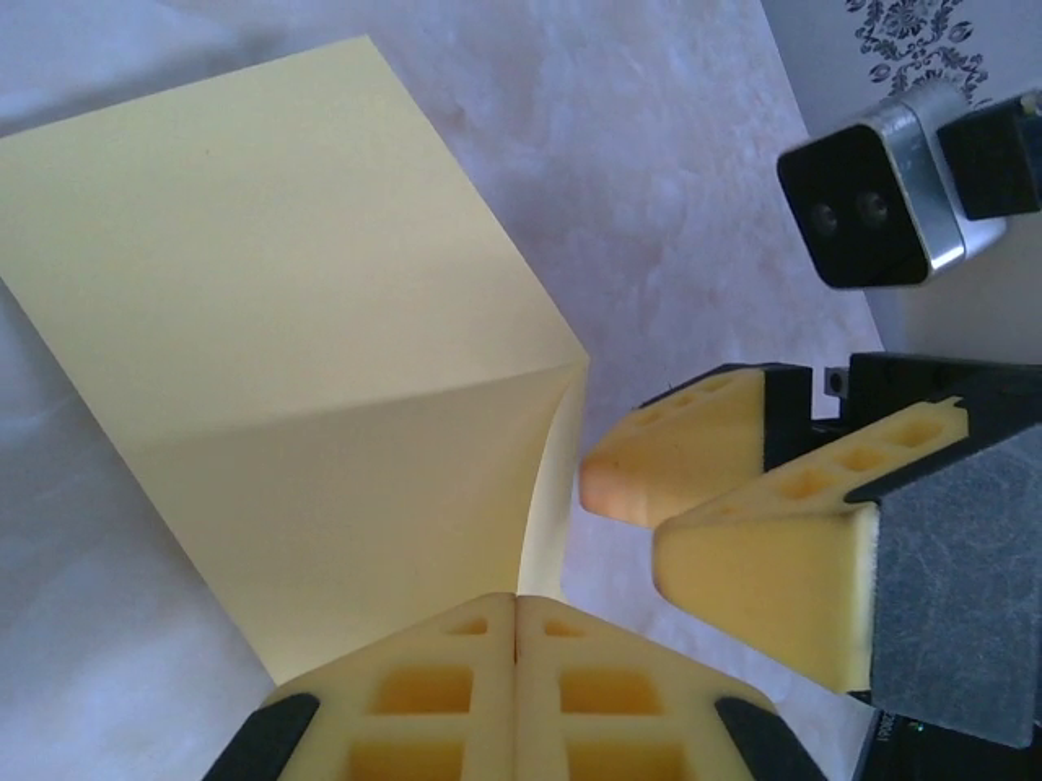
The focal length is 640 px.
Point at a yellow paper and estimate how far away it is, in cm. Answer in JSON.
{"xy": [298, 321], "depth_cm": 14.2}
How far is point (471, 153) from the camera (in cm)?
22.4
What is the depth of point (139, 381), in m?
0.131
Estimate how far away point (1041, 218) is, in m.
0.136
